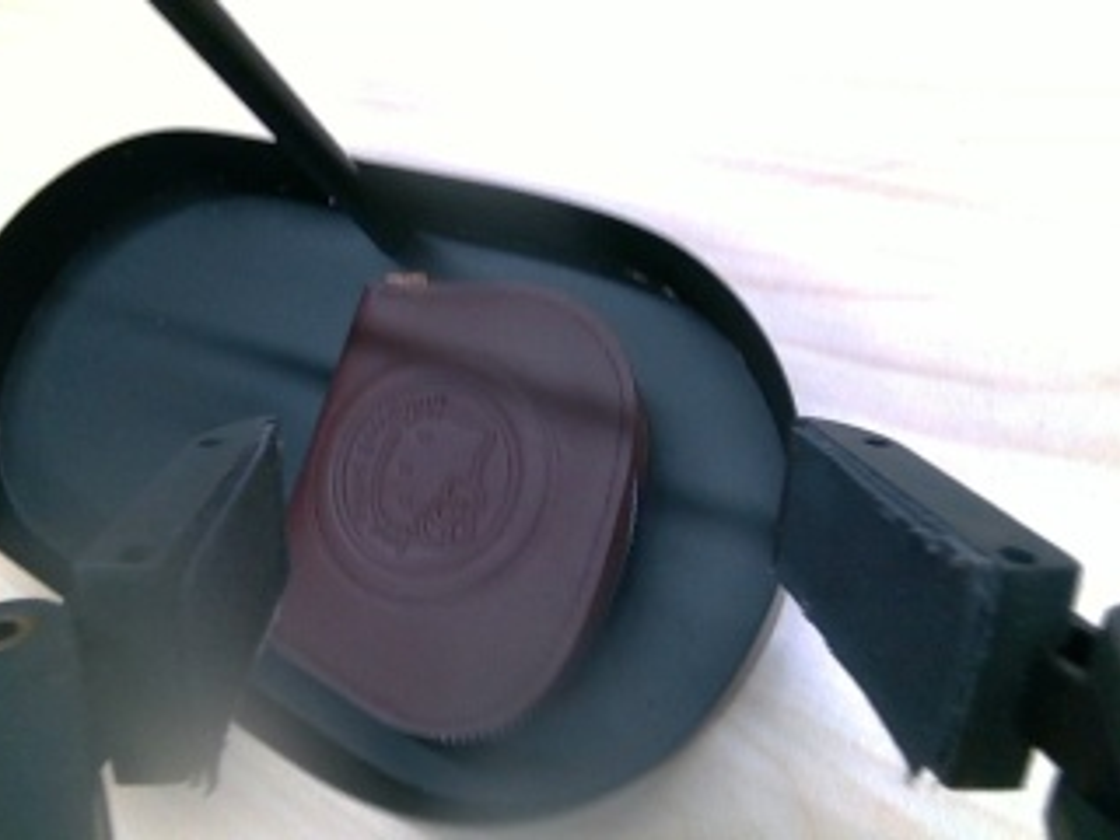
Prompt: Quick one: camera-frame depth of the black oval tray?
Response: roughly 28.5 cm

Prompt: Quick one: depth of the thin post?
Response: roughly 18.9 cm

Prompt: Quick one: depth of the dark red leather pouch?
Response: roughly 17.6 cm

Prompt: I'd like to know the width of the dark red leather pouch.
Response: roughly 8.3 cm

